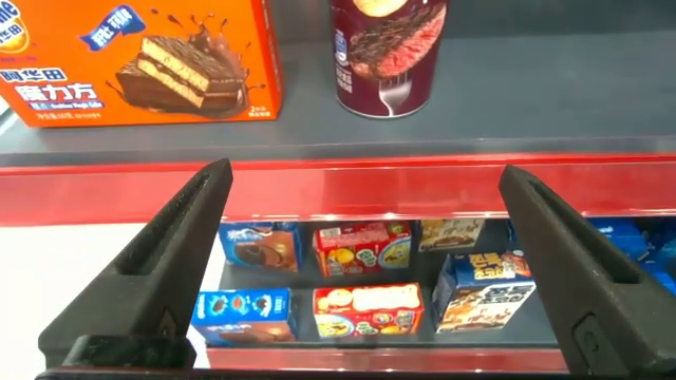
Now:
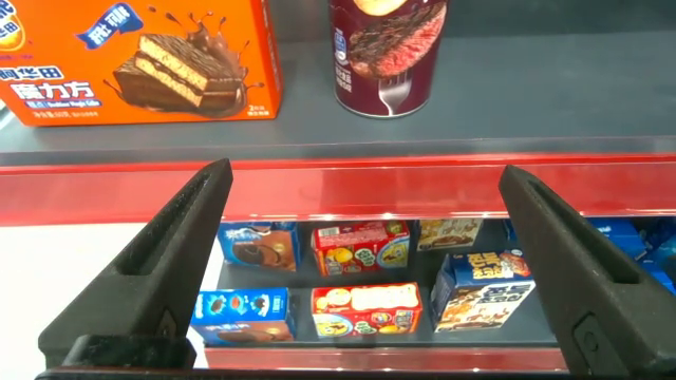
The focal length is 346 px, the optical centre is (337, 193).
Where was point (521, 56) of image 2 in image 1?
[521, 56]
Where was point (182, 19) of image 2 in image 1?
[183, 21]
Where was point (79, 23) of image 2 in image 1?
[82, 25]
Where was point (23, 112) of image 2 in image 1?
[27, 113]
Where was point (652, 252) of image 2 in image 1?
[654, 253]
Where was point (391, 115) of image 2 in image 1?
[391, 116]
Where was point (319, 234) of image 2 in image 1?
[321, 235]
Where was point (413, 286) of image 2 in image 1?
[415, 287]
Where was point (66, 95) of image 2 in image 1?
[69, 97]
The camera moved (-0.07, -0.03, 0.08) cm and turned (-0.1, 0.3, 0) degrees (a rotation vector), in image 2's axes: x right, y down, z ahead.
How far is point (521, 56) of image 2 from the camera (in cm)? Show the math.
Same point in image 1: (521, 56)
Lens distortion: small
Without the rotation = (521, 56) rotated by (0.1, -0.3, 0) degrees = (519, 56)
Parallax in x = 519 − 521 = -2 px, too small to triangulate
Depth ≈ 25.9 cm
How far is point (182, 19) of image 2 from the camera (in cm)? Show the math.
Same point in image 1: (183, 21)
Lens distortion: small
Without the rotation = (183, 21) rotated by (0.1, -0.3, 0) degrees = (181, 20)
Parallax in x = 181 − 182 = -1 px, too small to triangulate
Depth ≈ 18.3 cm
